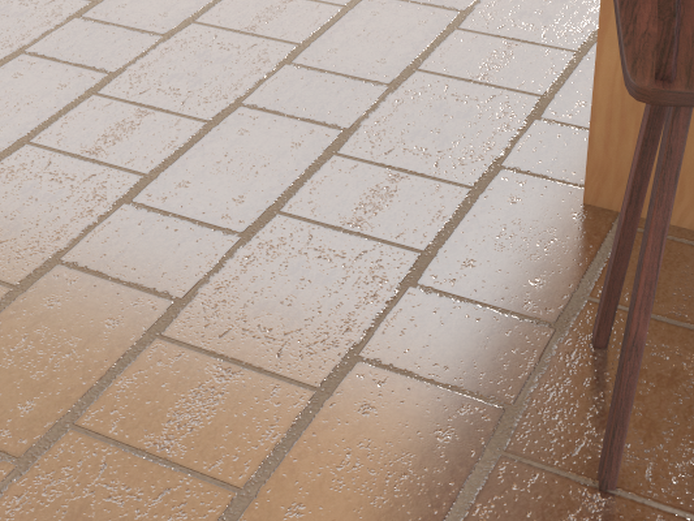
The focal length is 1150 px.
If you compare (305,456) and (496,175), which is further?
(496,175)

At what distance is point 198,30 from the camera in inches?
149

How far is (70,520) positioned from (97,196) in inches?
42.6

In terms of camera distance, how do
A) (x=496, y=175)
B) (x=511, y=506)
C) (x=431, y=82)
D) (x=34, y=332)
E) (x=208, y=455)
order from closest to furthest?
(x=511, y=506) < (x=208, y=455) < (x=34, y=332) < (x=496, y=175) < (x=431, y=82)

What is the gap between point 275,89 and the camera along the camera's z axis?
344 centimetres

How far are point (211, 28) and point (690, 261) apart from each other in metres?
1.83

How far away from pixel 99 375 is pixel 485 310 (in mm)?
856

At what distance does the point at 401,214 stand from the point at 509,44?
0.96 meters

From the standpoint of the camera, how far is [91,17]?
3.89 meters

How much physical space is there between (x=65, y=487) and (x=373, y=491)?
59 cm

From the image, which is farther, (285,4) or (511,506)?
(285,4)

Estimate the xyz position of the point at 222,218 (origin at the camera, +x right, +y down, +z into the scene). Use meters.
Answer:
(-0.32, -0.11, 2.93)

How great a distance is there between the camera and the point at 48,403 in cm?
244

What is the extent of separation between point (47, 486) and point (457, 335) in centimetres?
91

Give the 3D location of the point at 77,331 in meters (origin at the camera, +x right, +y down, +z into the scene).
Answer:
(-0.60, 0.16, 2.62)

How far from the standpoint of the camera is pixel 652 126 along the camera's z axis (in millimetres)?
2038

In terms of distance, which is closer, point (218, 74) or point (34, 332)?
point (34, 332)

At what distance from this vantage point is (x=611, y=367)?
95.7 inches

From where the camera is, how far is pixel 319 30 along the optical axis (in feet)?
12.3

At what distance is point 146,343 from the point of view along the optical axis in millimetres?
2573

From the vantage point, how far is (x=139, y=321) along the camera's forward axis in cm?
263

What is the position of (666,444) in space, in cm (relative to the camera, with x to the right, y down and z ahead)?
(63, 36, 225)

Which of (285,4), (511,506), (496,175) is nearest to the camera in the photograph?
(511,506)
